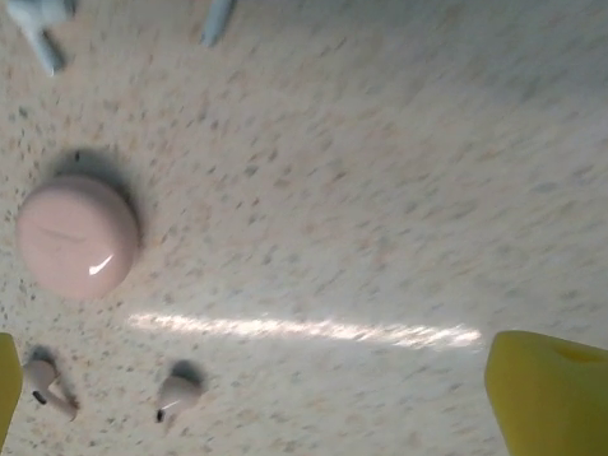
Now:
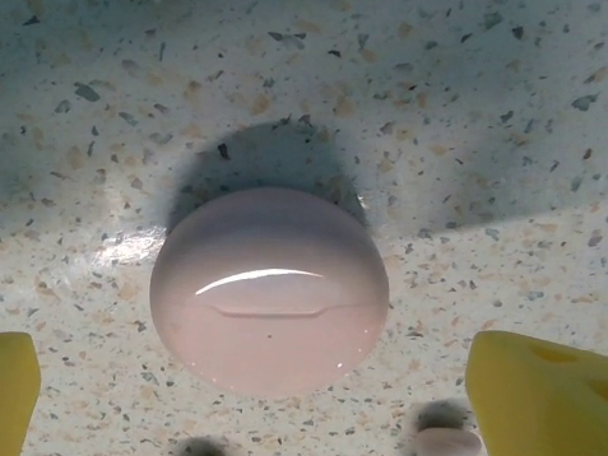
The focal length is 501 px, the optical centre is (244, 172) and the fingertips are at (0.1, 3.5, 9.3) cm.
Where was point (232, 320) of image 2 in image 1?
[44, 233]
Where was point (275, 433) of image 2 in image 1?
[86, 356]
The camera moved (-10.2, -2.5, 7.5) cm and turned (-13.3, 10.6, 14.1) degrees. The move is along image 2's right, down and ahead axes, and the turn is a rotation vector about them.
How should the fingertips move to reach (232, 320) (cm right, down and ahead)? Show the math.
Same point in image 1: (44, 233)
Lens distortion: small
Corrected for the turn = (44, 233) rotated by (13.3, -10.6, -14.1) degrees = (-60, 180)
Disparity in x = -60 - 232 = -292 px
Pixels from centre = -60 - 244 = -304 px
Depth = (focal length · move right - pixels from centre · move ahead) / disparity = (501 · (-10.2) - (-304) · 7.5) / (-292) = (-5110.2 - (-2280)) / (-292) = -2830.2 / (-292) = 9.7 cm
Right of the camera = (x - centre x) · depth / focal length = (232 - 244) · 9.7 / 501 = -0.2 cm
Down from the camera = (y - centre y) · depth / focal length = (320 - 172) · 9.7 / 501 = 2.9 cm
From the fingertips = (right, down, depth) - fingertips = (-0.2, 2.9, 9.7) - (0.1, 3.5, 9.3) = (-0.3, -0.6, 0.4) cm
Between the fingers? maybe
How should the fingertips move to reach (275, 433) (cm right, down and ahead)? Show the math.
Same point in image 1: (86, 356)
Lens distortion: small
Corrected for the turn = (86, 356) rotated by (13.3, -10.6, -14.1) degrees = (29, 285)
Disparity in x = 29 - 275 = -246 px
Pixels from centre = 29 - 244 = -215 px
Depth = (focal length · move right - pixels from centre · move ahead) / disparity = (501 · (-10.2) - (-215) · 7.5) / (-246) = (-5110.2 - (-1612.5)) / (-246) = -3497.7 / (-246) = 14.2 cm
Right of the camera = (x - centre x) · depth / focal length = (275 - 244) · 14.2 / 501 = 0.9 cm
Down from the camera = (y - centre y) · depth / focal length = (433 - 172) · 14.2 / 501 = 7.4 cm
From the fingertips = (right, down, depth) - fingertips = (0.9, 7.4, 14.2) - (0.1, 3.5, 9.3) = (0.8, 3.9, 4.9) cm
Between the fingers? no
